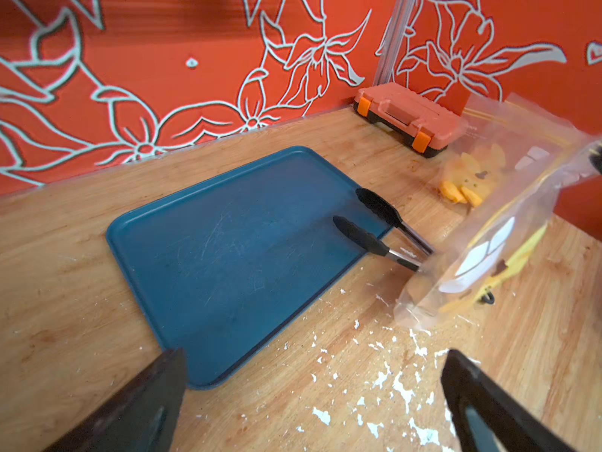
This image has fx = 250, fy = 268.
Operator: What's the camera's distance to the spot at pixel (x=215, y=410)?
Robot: Along the camera's viewing axis, the spot at pixel (x=215, y=410) is 25.8 centimetres out.
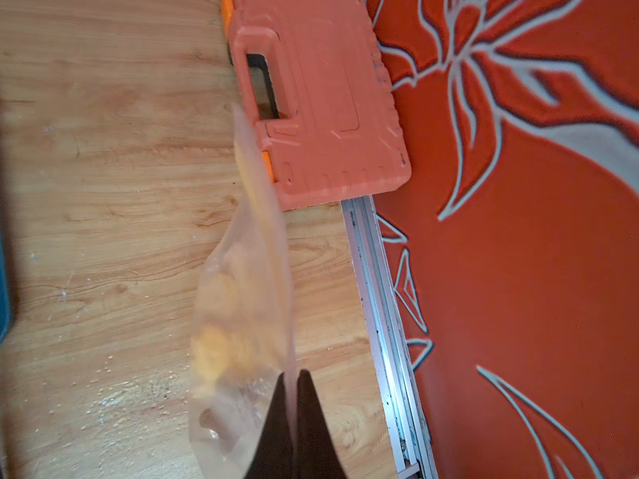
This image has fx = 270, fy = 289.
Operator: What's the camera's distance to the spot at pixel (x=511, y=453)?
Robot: Along the camera's viewing axis, the spot at pixel (x=511, y=453) is 30.8 centimetres out.
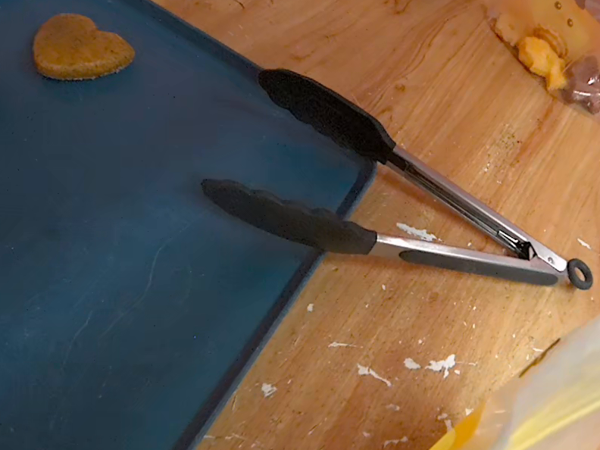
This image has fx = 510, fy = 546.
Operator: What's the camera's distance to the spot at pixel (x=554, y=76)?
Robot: Along the camera's viewing axis, the spot at pixel (x=554, y=76) is 45.4 centimetres out.
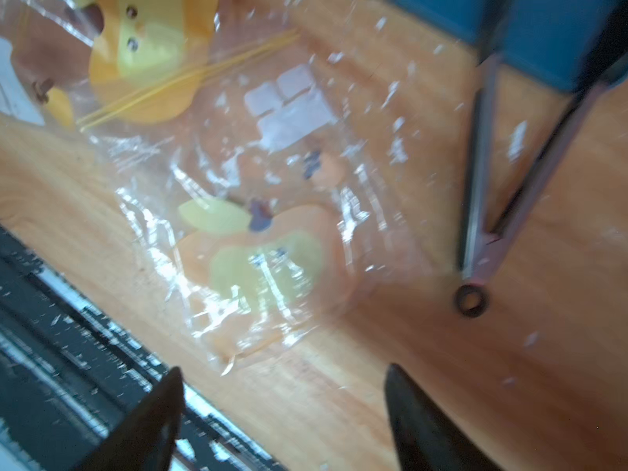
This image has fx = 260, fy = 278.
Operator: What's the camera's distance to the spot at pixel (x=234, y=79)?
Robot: Along the camera's viewing axis, the spot at pixel (x=234, y=79) is 21.0 centimetres out.
